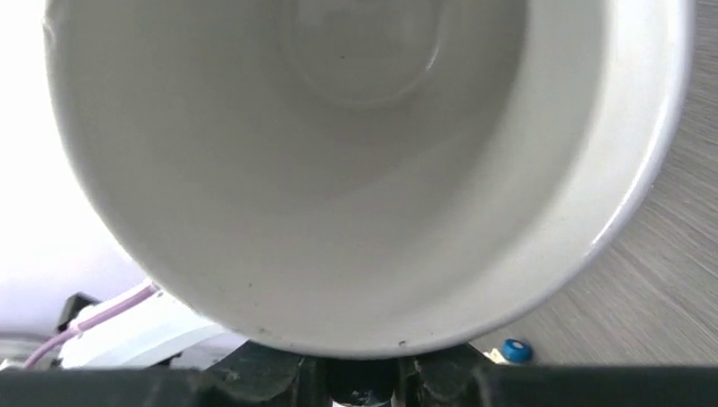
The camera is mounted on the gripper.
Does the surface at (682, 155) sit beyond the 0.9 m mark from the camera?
No
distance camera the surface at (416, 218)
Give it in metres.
About 0.124 m.
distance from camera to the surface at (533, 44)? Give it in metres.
I'd estimate 0.114 m.
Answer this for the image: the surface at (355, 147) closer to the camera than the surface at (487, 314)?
No
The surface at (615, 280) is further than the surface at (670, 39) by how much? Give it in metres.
My estimate is 0.330 m.
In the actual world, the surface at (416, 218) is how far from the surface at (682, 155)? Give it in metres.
The distance is about 0.346 m.
